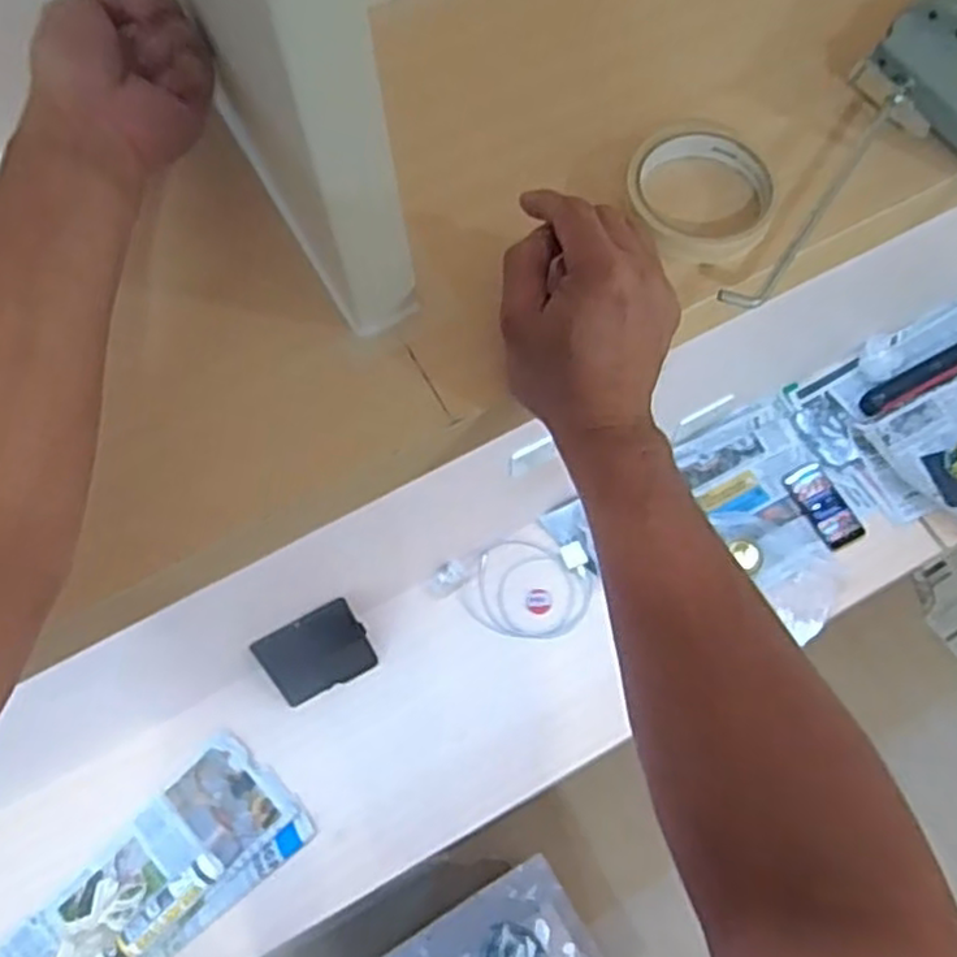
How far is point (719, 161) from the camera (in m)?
0.493
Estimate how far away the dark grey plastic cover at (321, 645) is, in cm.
146.9
